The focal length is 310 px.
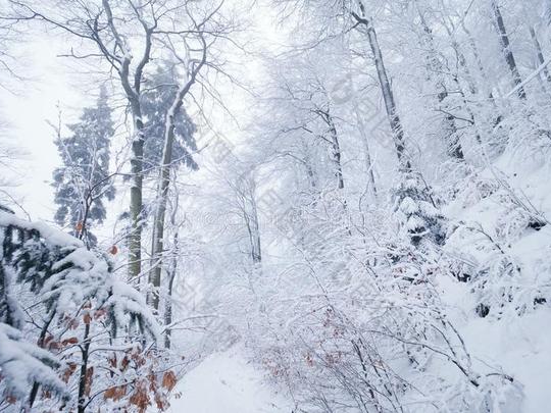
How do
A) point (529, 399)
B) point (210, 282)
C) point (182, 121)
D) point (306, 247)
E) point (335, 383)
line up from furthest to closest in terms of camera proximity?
point (210, 282), point (182, 121), point (306, 247), point (335, 383), point (529, 399)

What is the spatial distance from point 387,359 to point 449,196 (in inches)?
238

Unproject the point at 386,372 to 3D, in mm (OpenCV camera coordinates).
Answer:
(1137, 1705, 3161)

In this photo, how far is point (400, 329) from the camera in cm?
345

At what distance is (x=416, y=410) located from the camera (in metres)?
3.23

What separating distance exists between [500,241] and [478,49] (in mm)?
15770

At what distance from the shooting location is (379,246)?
140 inches

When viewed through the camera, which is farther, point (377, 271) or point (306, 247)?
point (306, 247)

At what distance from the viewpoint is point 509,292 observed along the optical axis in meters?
3.30

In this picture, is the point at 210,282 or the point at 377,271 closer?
the point at 377,271

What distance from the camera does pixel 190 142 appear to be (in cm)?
1497

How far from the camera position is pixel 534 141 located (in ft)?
16.5

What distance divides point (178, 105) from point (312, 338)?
6829mm

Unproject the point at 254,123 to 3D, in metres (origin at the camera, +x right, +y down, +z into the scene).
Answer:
(-0.93, -3.69, 13.78)

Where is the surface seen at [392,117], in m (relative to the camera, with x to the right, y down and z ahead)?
(2.44, -1.86, 6.44)

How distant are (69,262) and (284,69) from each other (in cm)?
1205

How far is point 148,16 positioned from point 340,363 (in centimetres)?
883

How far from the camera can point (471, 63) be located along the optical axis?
15.8 metres

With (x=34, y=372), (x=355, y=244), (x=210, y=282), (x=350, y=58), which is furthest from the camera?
(x=210, y=282)

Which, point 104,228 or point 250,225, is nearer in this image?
point 104,228

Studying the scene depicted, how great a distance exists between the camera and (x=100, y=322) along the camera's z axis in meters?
3.05

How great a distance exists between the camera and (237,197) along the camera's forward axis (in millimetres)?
17820

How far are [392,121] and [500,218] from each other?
3.25 metres
